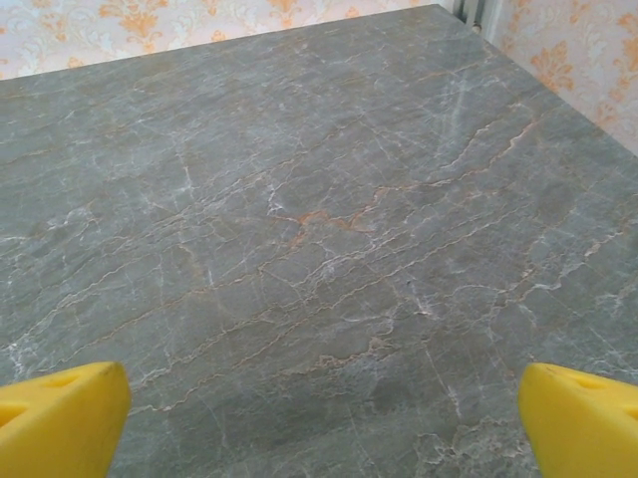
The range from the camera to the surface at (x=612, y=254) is 19.3 cm.
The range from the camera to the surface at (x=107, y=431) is 8.6 cm.
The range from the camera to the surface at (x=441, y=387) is 15.7 cm.
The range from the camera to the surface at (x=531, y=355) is 16.3 cm.
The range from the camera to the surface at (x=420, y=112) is 28.3 cm.
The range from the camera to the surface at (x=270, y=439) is 14.8 cm.
